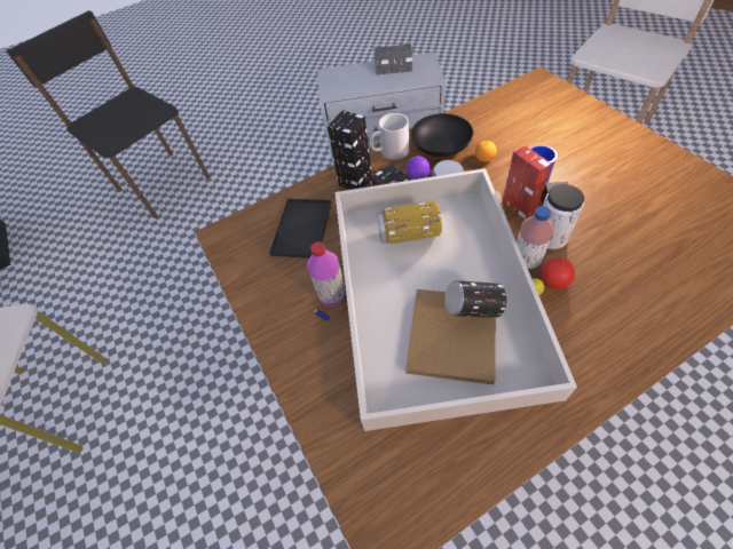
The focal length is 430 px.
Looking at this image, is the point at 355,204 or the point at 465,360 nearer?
the point at 465,360

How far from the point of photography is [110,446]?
1708mm

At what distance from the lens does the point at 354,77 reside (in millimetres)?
2016

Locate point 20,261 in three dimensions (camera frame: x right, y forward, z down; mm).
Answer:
(-1874, 2336, -71)

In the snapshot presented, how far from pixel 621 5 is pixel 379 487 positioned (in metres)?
2.559

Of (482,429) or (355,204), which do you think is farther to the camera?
(355,204)

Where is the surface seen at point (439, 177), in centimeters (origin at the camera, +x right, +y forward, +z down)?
(19.1, 113.2, -25.4)

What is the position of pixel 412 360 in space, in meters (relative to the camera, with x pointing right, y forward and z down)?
(0.097, 0.902, 0.181)

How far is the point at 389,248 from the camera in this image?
110.5 cm

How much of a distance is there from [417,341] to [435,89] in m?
1.420

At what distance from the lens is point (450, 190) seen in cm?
117.1

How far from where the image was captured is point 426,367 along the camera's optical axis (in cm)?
89.1

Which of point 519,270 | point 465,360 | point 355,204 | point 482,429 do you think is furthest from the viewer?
point 355,204

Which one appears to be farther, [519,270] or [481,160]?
[481,160]

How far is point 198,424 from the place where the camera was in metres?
1.723

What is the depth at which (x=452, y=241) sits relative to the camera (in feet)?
3.601

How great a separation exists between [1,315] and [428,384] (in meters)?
1.589

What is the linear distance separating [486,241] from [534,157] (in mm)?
227

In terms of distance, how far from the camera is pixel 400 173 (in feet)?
4.014

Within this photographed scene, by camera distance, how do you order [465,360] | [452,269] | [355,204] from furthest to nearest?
[355,204]
[452,269]
[465,360]

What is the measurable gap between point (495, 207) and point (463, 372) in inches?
16.98

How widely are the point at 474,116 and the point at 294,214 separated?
0.667 m

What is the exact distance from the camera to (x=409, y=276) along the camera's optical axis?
1050mm
